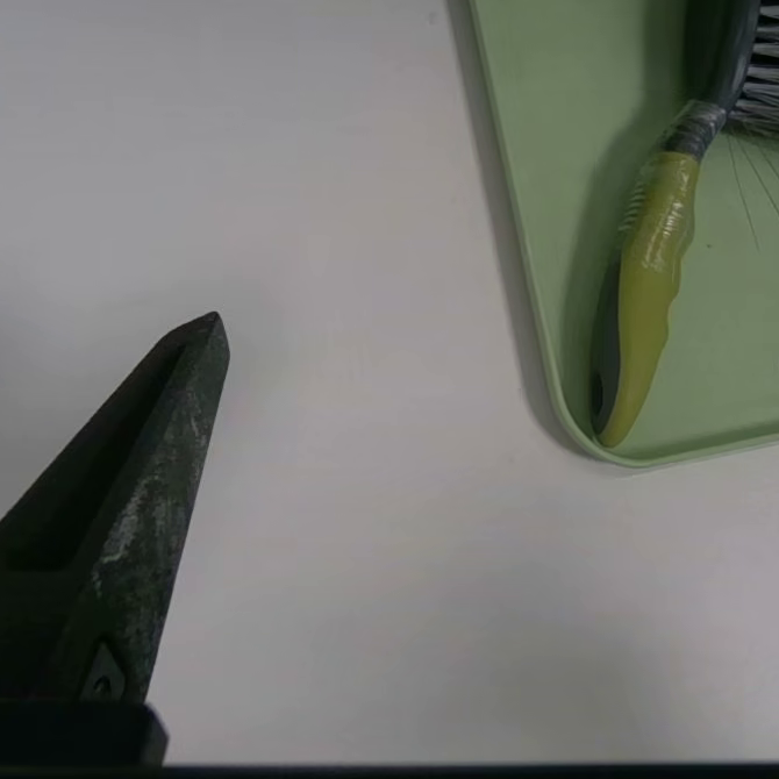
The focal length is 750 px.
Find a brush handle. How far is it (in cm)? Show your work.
Pixel: (640, 292)
Edge pixels: (602, 443), (676, 150)
Size in the image = √((676 - 602)² + (443 - 150)²) = 302 px
Real size ≈ 11.8 cm
Depth = focal length × real size / size in the image = 750 × 11.8 / 302 = 29.3 cm
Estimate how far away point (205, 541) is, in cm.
26.6
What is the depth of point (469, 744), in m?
0.273
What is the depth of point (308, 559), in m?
0.272
